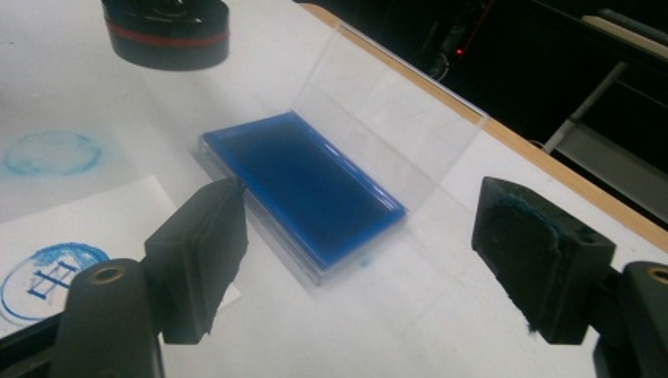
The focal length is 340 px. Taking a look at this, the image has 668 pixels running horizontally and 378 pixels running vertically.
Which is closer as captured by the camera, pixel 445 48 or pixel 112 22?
pixel 112 22

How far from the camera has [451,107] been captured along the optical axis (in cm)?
22.5

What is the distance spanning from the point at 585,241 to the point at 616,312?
0.044 feet

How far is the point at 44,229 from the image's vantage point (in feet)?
0.586

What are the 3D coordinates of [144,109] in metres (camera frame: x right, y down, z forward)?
(-0.149, -0.064, 0.268)

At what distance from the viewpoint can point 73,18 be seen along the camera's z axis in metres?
0.334

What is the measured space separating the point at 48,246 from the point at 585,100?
168.6cm

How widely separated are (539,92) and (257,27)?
1.475 meters

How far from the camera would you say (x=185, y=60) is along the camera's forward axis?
0.147 m

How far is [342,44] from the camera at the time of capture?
0.874ft

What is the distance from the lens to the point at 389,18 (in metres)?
1.396

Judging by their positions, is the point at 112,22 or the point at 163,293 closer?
the point at 163,293

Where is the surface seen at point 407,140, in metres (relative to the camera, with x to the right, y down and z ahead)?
(0.054, -0.035, 0.245)

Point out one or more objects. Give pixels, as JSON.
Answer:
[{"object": "upright clear lid", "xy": [394, 95]}]

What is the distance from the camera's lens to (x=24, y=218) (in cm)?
18.0

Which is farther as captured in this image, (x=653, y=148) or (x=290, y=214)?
(x=653, y=148)

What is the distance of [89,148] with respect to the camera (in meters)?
0.225

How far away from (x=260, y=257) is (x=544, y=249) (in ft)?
0.516
